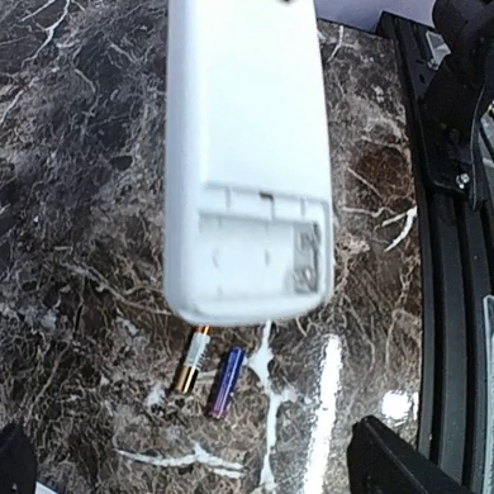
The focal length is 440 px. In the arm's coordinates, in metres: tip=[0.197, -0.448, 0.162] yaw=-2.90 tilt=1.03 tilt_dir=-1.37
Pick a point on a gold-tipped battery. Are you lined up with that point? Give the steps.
Gold-tipped battery: at (198, 345)
Spot straight below the gripper: (173, 468)
Error right in the image ~ 0.015 m
Error up in the image ~ 0.072 m
Image right, in the arm's axes = (cos(yaw), sin(yaw)) = (cos(-2.90), sin(-2.90)) = (-0.971, -0.239)
Image up, in the arm's axes = (-sin(yaw), cos(yaw)) = (0.239, -0.971)
Move = error right * image right + error up * image up = 0.015 * (-0.971, -0.239) + 0.072 * (0.239, -0.971) = (0.003, -0.073) m
Goal = tip + move = (0.197, -0.448) + (0.003, -0.073) = (0.200, -0.521) m
Length of the move = sqrt(0.003**2 + (-0.073)**2) = 0.073 m
Lined up (within 0.02 m)? 0.073 >= 0.02, so no
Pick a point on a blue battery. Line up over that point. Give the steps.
Blue battery: at (228, 376)
Spot straight below the gripper: (173, 468)
Error right in the image ~ 0.031 m
Error up in the image ~ 0.052 m
Image right, in the arm's axes = (cos(yaw), sin(yaw)) = (cos(-2.90), sin(-2.90)) = (-0.971, -0.239)
Image up, in the arm's axes = (-sin(yaw), cos(yaw)) = (0.239, -0.971)
Move = error right * image right + error up * image up = 0.031 * (-0.971, -0.239) + 0.052 * (0.239, -0.971) = (-0.018, -0.058) m
Goal = tip + move = (0.197, -0.448) + (-0.018, -0.058) = (0.179, -0.506) m
Length of the move = sqrt((-0.018)**2 + (-0.058)**2) = 0.061 m
Lined up already (within 0.02 m)? 0.061 >= 0.02, so no
